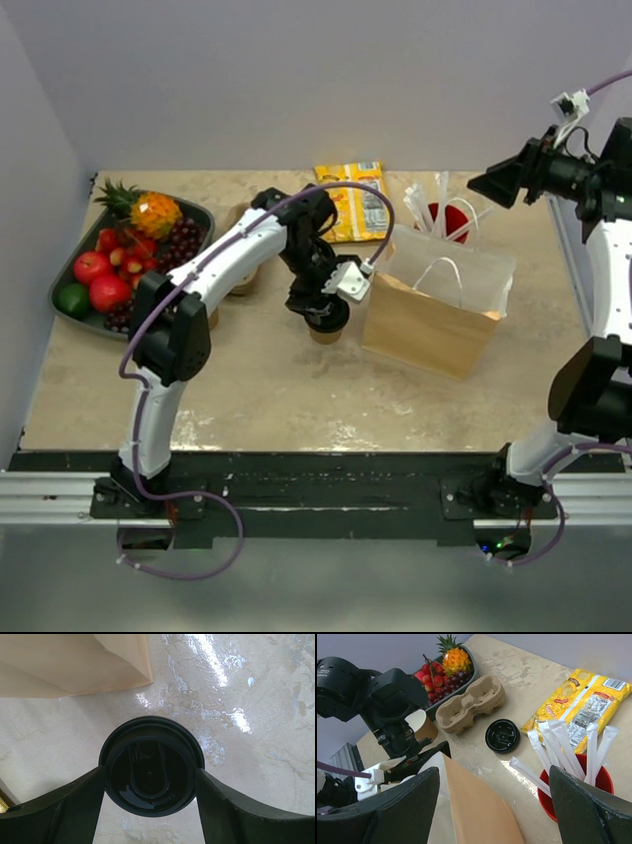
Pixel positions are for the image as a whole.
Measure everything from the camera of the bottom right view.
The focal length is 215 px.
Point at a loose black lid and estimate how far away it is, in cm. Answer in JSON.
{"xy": [502, 734], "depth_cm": 56.8}
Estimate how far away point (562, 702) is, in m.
0.53
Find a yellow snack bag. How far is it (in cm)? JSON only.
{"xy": [584, 703], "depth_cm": 50.5}
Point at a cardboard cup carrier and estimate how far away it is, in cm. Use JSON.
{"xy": [469, 703], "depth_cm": 60.7}
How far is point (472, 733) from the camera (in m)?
0.65
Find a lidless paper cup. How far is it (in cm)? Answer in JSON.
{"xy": [420, 722], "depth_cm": 63.0}
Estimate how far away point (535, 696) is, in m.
0.61
